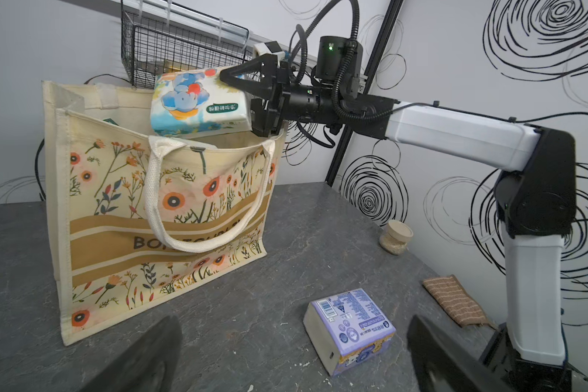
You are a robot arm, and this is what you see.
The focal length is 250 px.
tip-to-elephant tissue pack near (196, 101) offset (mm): left: 144 / up: 26 / forward: 311
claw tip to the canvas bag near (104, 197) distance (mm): 308
